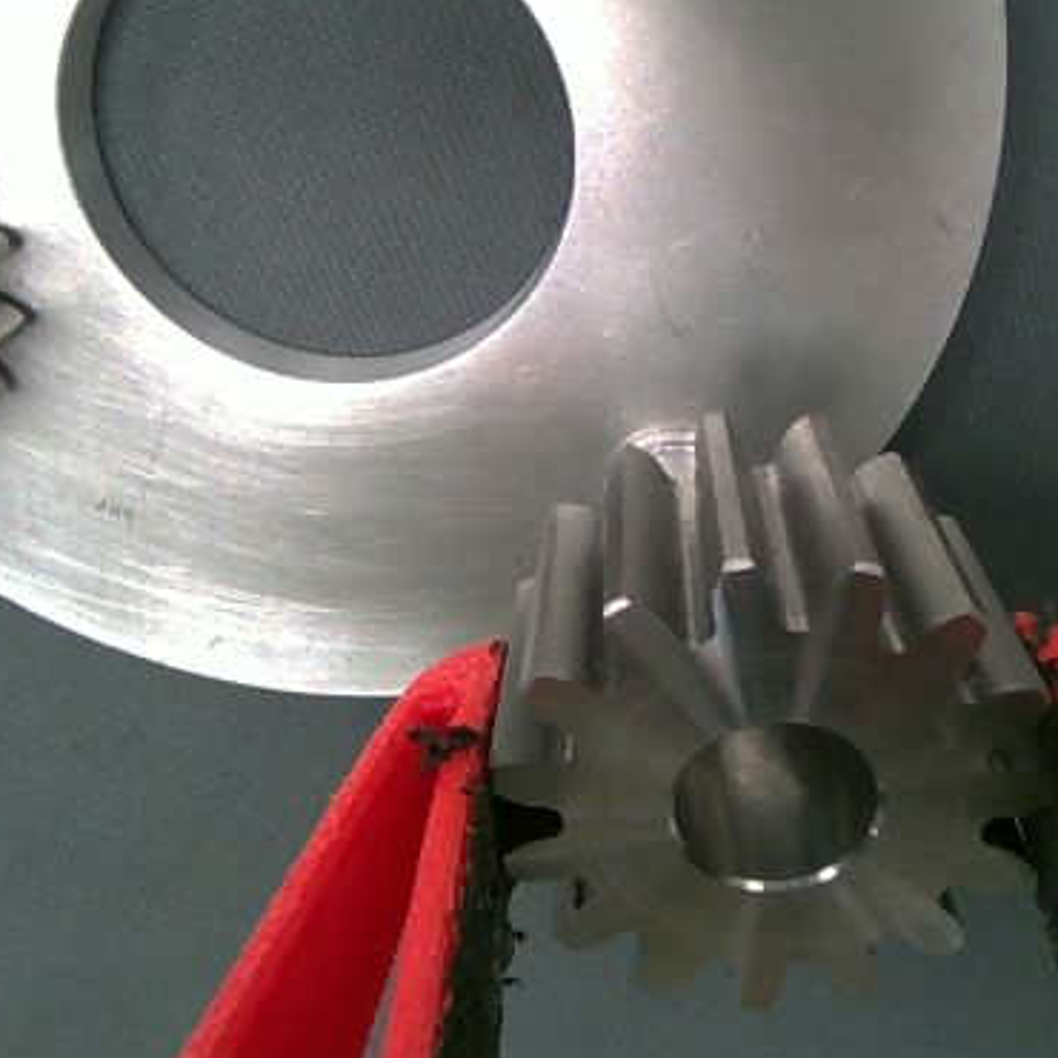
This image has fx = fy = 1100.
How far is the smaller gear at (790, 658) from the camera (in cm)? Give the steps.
Real size ~ 4.2 cm
Edge pixels: (738, 971), (827, 438)
Size in pixels = sqrt((827 - 738)**2 + (971 - 438)**2) = 540 px
Depth = focal length * real size / size in pixels = 1100 * 4.2 / 540 = 8.6 cm
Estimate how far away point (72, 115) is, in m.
0.111
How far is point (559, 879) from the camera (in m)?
0.082
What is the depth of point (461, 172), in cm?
11.8
